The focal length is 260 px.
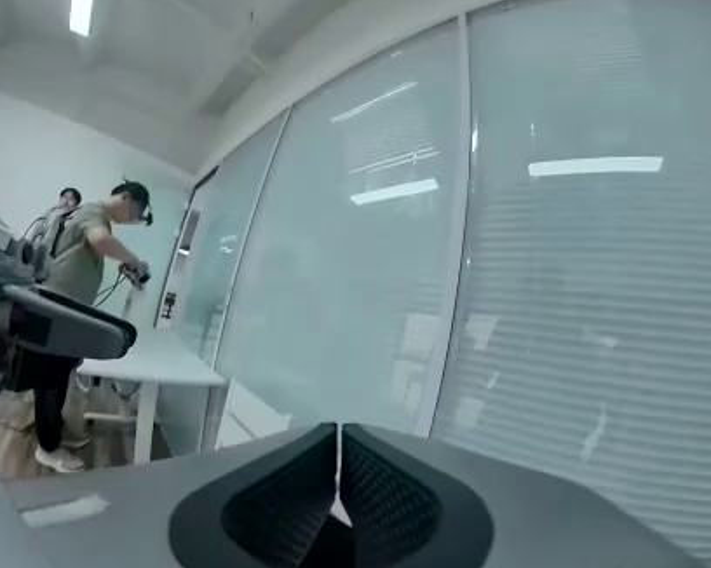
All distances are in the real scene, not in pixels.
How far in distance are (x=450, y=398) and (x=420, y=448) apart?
1.644 feet

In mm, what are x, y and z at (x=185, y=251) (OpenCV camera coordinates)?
(-1899, -382, 2642)

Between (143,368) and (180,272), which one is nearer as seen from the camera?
(143,368)

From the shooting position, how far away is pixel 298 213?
1.053 metres

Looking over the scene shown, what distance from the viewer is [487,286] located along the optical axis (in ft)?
1.736

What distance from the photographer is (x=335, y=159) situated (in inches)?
39.12

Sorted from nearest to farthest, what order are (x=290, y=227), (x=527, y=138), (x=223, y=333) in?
1. (x=527, y=138)
2. (x=290, y=227)
3. (x=223, y=333)

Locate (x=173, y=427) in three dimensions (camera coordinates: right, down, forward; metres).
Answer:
(-1.232, 0.961, 1.413)

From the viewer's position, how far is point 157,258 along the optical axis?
2620 millimetres

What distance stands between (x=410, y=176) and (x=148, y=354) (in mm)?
1372

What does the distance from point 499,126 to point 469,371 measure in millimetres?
614

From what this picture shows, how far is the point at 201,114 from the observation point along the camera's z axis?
287.7cm

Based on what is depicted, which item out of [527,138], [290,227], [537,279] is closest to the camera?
[537,279]

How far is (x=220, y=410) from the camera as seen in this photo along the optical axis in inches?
41.10

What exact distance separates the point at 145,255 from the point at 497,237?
3.355 m

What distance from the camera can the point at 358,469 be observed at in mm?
84

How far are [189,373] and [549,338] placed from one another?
1252 millimetres

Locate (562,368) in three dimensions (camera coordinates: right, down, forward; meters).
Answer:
(0.376, 0.148, 0.395)

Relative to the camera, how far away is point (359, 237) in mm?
797

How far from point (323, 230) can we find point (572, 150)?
0.758m

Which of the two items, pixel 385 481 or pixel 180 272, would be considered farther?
pixel 180 272

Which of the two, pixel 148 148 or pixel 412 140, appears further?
pixel 148 148

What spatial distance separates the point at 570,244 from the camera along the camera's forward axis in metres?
0.437
